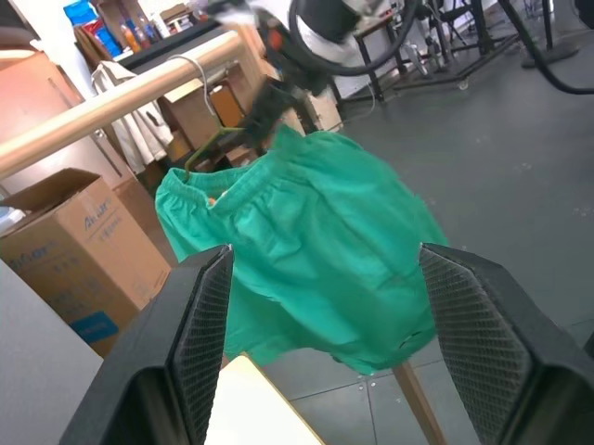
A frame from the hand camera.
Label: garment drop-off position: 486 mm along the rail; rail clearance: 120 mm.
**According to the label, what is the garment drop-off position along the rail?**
The garment drop-off position is 486 mm along the rail.

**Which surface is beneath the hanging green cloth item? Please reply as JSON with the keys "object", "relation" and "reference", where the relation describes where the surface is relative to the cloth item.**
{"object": "grey floor", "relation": "under", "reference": "green cloth item"}

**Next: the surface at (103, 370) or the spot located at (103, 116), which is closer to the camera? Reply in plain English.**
That would be the surface at (103, 370).

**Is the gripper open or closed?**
Open.

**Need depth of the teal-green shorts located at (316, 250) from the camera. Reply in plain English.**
I'd estimate 38.2 cm.

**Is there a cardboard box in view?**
Yes.

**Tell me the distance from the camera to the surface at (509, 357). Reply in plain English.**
Its depth is about 6.6 cm.

